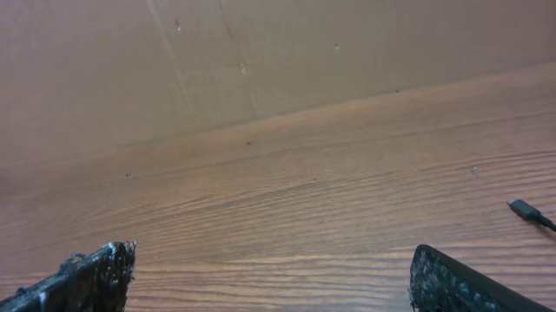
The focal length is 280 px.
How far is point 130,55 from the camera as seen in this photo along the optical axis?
597mm

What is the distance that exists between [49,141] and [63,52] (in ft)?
0.91

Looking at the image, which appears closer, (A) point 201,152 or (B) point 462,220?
(B) point 462,220

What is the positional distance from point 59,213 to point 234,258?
402 mm

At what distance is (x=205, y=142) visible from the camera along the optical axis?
0.60m

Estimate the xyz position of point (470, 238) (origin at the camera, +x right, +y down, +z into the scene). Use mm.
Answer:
(178, 77, 256)

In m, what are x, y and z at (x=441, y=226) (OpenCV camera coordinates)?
(0.162, 0.071, 0.274)

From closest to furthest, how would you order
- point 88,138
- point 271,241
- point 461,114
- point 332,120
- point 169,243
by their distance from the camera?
1. point 271,241
2. point 169,243
3. point 461,114
4. point 332,120
5. point 88,138

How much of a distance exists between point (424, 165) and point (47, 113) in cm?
84.7

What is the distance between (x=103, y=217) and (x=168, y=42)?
35.6 cm

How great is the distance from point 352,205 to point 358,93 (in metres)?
0.32

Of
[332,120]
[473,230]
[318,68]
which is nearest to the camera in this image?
[473,230]

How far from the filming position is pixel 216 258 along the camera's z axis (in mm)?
319

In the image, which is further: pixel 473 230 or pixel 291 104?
pixel 291 104

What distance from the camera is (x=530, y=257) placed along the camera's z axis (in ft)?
0.75

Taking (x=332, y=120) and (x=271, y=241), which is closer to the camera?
(x=271, y=241)

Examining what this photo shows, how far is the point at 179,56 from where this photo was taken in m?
0.58

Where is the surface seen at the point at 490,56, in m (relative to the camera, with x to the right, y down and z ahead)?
(0.391, -0.178, 0.509)

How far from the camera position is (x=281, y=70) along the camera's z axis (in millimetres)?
573

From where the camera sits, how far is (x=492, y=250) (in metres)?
0.24

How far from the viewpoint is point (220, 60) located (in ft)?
1.90

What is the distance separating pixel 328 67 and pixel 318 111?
0.291 feet

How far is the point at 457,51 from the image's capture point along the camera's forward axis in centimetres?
51.2
